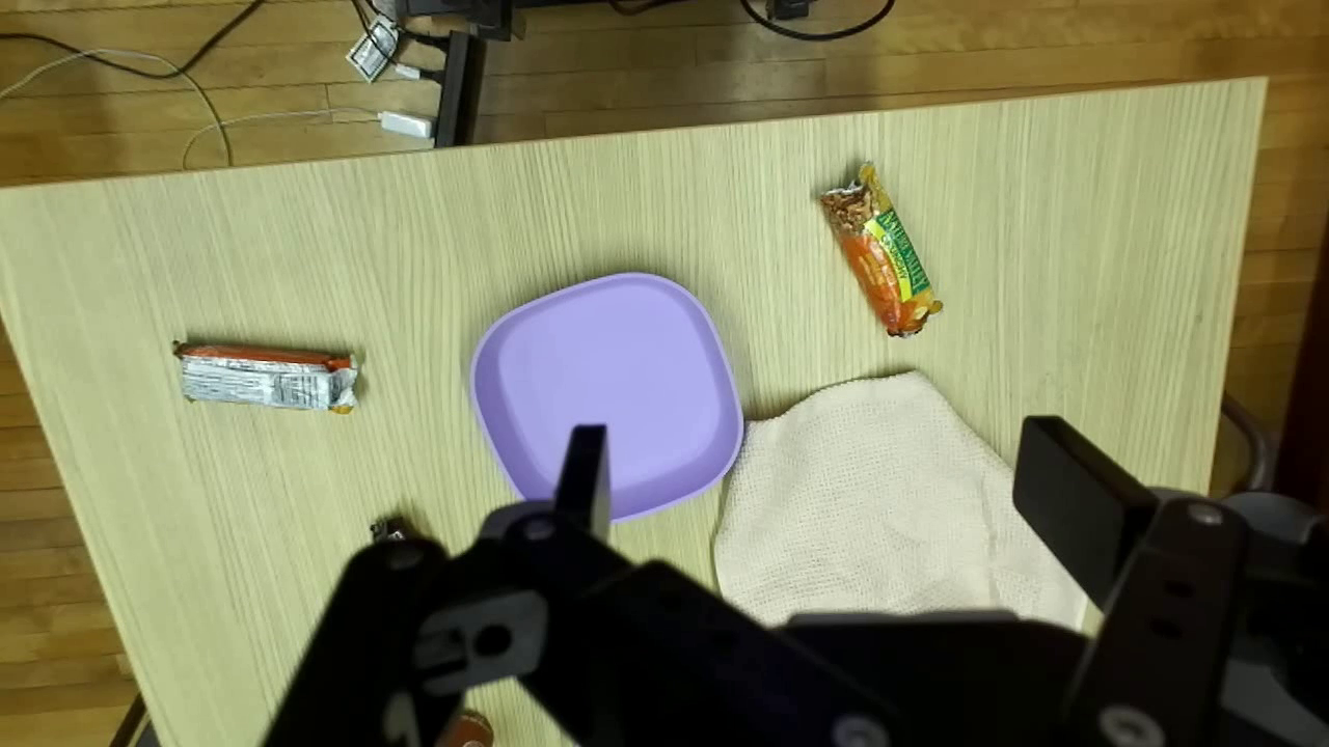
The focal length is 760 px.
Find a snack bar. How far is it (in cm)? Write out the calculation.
Location: (885, 253)
Edges: (846, 186), (918, 331)
Apparent size = √((918 − 846)² + (331 − 186)²) = 162 px
Actual size ≈ 11.9 cm
Distance from the camera = focal length × actual size / apparent size = 760 × 11.9 / 162 = 55.8 cm
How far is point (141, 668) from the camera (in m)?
0.626
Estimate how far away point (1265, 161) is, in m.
1.288
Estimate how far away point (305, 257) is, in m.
0.534
